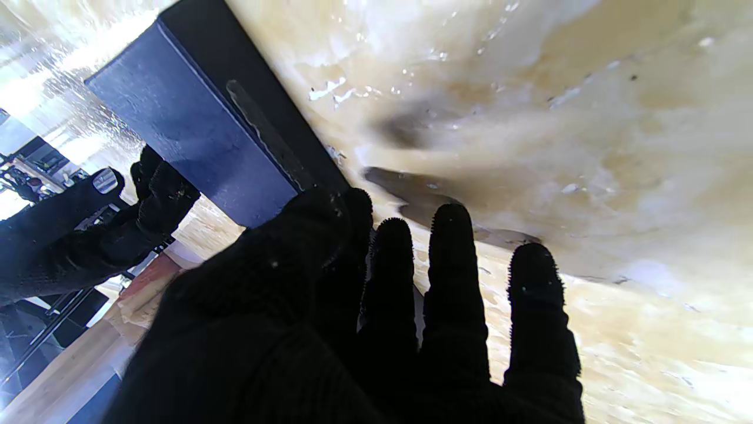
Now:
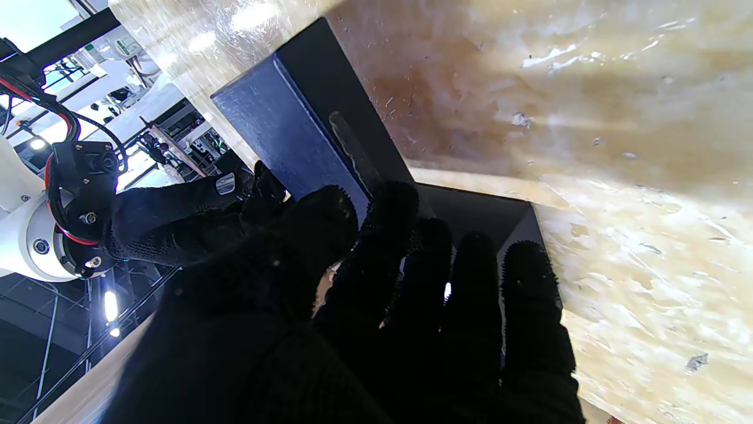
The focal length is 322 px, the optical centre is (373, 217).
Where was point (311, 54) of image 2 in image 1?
moved
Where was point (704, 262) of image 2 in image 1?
hidden
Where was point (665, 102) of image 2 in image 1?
[439, 134]
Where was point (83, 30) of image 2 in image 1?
out of view
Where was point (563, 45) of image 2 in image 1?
[335, 76]
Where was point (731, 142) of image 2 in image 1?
[504, 173]
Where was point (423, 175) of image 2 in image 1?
hidden
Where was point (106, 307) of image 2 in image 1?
out of view
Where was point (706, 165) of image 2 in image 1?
[493, 194]
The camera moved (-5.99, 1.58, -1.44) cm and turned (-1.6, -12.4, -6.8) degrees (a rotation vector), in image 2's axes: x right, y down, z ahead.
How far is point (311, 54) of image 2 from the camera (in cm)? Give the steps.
Same point in image 1: it moved, so can't triangulate
Depth: about 12.2 cm
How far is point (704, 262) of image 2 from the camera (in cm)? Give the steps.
Same point in image 1: hidden, so can't triangulate
Depth: about 15.6 cm
